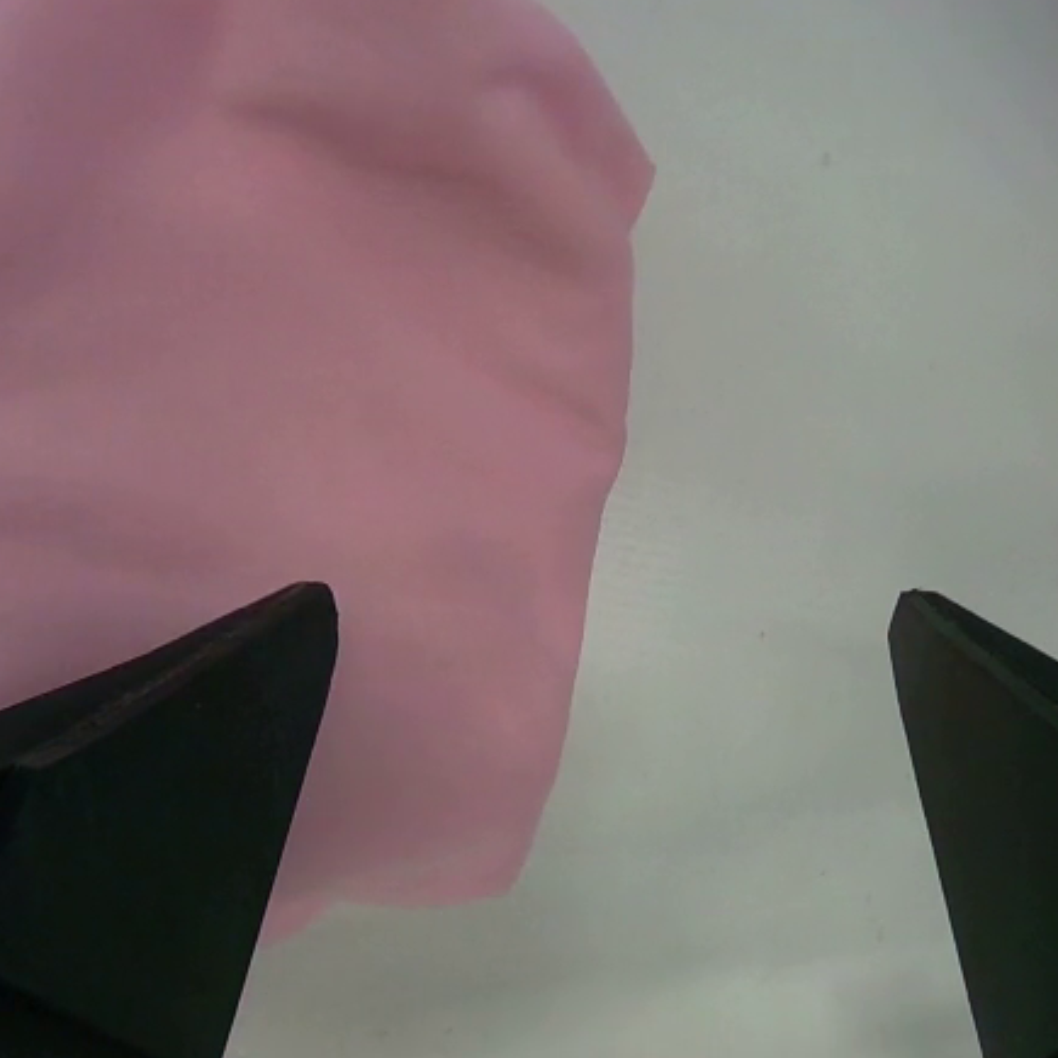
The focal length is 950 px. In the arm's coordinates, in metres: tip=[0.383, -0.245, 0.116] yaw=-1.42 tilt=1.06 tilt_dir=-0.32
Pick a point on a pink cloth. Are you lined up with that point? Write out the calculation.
Pink cloth: at (259, 205)
Going straight down, the gripper lands at: (381, 576)
Gap right in the image ≈ -0.030 m
Gap up in the image ≈ 0.078 m
Image right, in the arm's axes = (cos(yaw), sin(yaw)) = (cos(-1.42), sin(-1.42)) = (0.150, -0.989)
Image up, in the arm's axes = (-sin(yaw), cos(yaw)) = (0.989, 0.150)
Move = gap right · image right + gap up · image up = -0.030 · (0.150, -0.989) + 0.078 · (0.989, 0.150) = (0.073, 0.041) m
Target = tip + move = (0.383, -0.245) + (0.073, 0.041) = (0.456, -0.204) m
Distance to move = √(0.073² + 0.041²) = 0.084 m
Lined up (within 0.02 m)? 0.084 ≥ 0.02, so no
